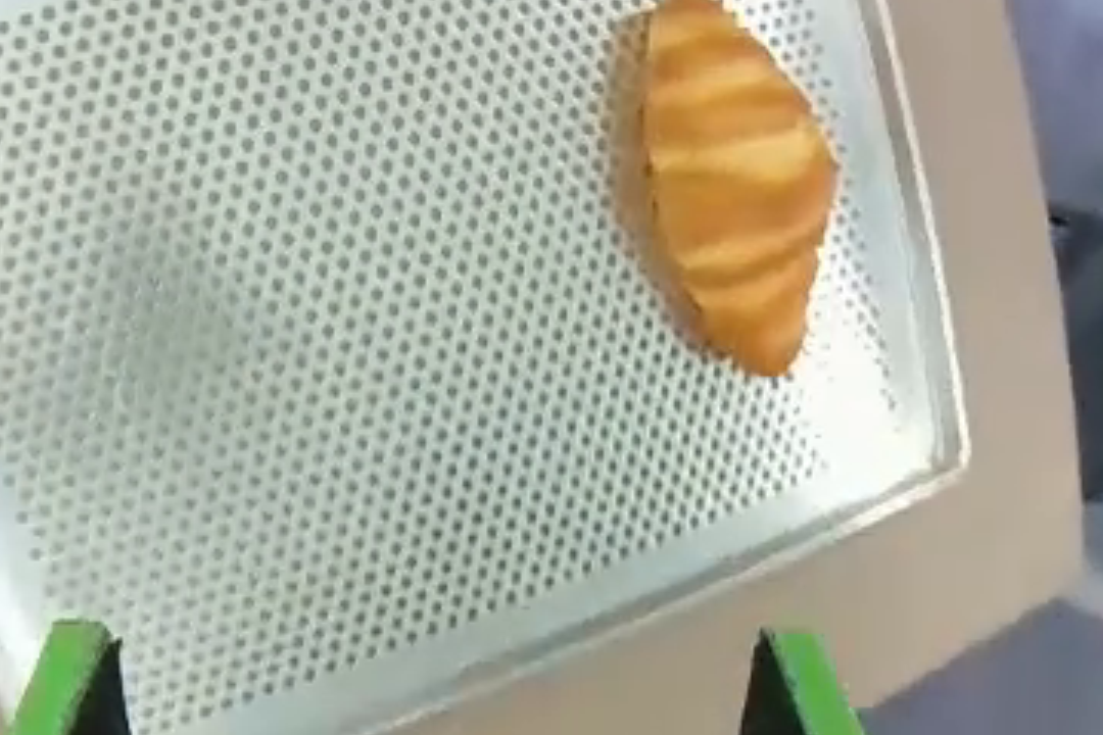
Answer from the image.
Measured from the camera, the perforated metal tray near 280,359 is 38.1 centimetres away.
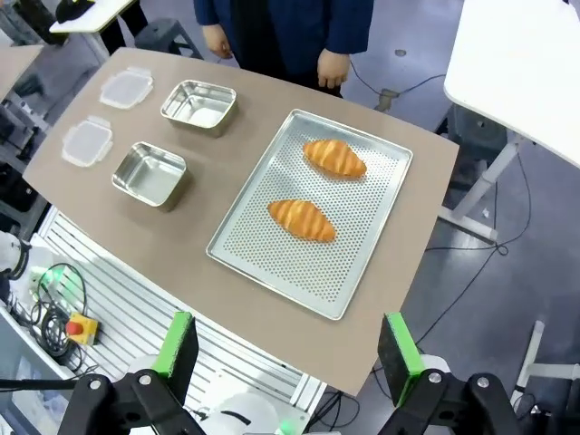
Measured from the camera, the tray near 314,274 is 63.4 centimetres away.
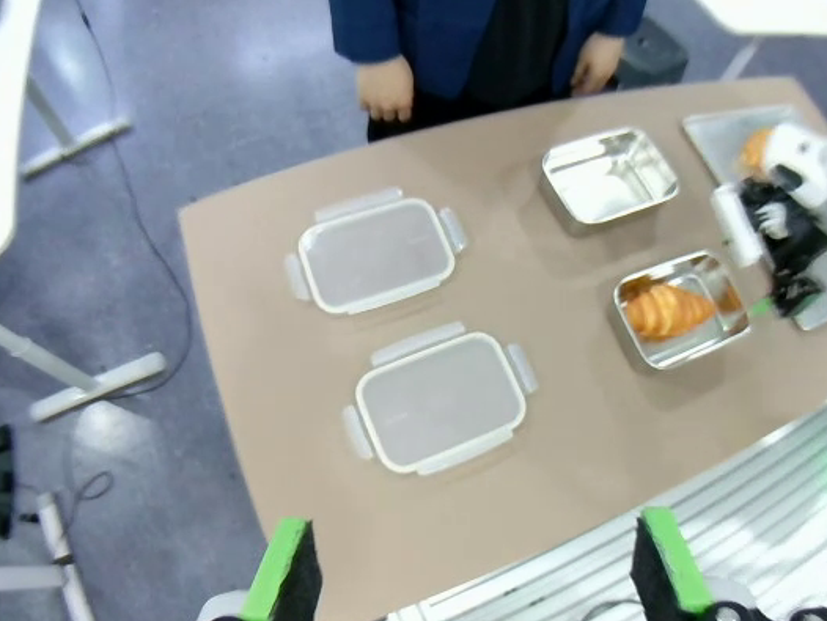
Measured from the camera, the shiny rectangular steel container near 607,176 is 81.0 centimetres away.
